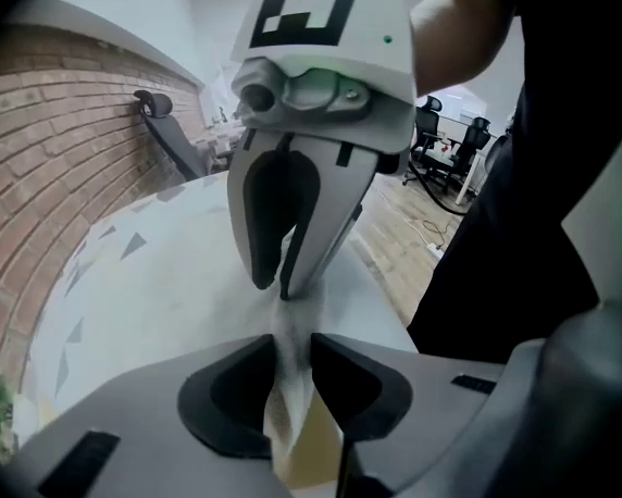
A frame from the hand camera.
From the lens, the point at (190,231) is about 20.1cm away.
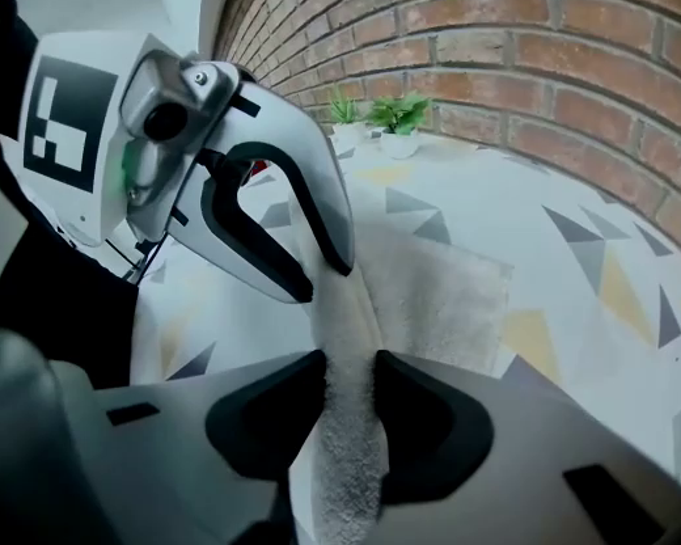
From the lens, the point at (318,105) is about 50.1cm away.
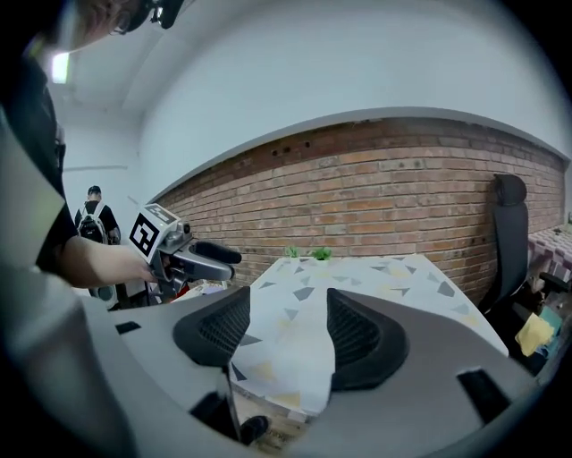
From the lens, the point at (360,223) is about 62.6cm away.
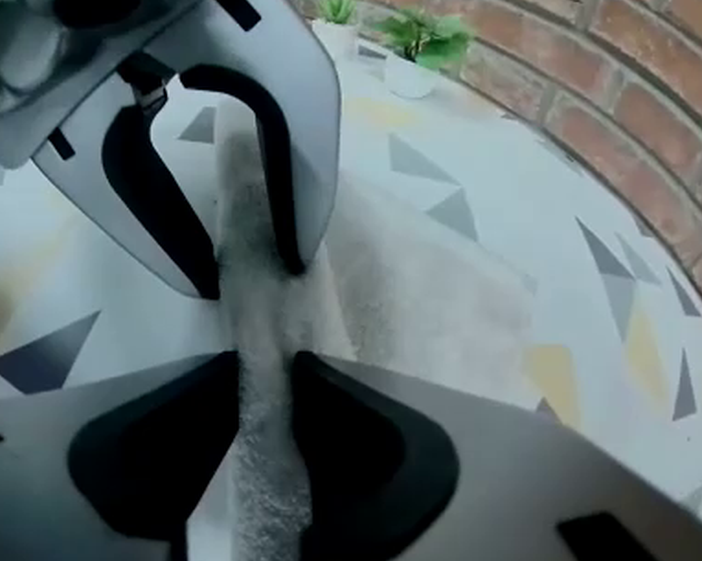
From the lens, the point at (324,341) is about 13.0cm away.
